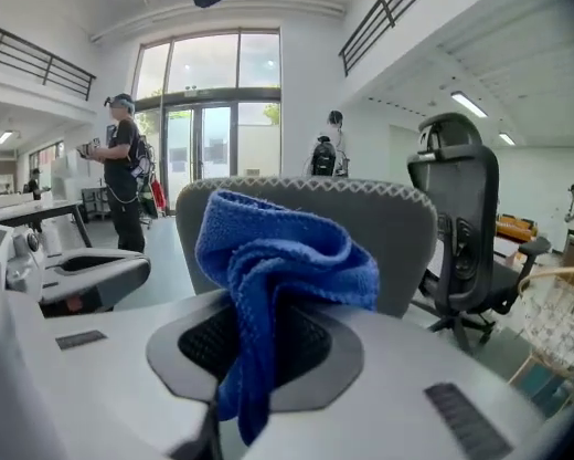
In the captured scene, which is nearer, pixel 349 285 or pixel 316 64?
pixel 349 285

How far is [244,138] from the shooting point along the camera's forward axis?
3.07 metres

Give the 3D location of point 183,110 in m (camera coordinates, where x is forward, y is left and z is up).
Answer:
(2.611, 2.169, 2.560)

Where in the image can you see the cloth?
[279, 258]

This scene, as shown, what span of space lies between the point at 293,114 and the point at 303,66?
110.0cm

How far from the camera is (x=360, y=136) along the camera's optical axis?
3.13 meters

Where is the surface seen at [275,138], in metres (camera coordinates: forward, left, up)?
(3.166, 0.204, 1.891)

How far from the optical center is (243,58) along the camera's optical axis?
7.968 ft

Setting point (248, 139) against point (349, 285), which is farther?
point (248, 139)

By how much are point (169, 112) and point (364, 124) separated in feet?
14.14

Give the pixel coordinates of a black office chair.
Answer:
(456, 213)

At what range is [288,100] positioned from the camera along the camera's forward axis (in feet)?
8.86

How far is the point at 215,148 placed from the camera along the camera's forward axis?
302.3 centimetres

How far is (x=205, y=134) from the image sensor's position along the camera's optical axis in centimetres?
288.9

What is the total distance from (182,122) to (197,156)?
2.857 ft

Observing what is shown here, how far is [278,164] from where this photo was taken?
334.1cm

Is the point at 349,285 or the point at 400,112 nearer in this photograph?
the point at 349,285

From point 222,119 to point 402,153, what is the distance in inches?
167.11

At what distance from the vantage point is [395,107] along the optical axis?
3046mm
